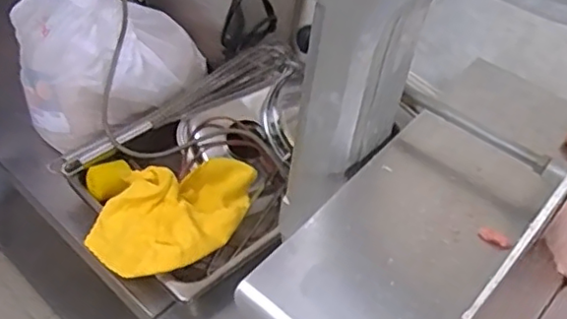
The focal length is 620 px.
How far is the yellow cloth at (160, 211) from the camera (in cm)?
93.1
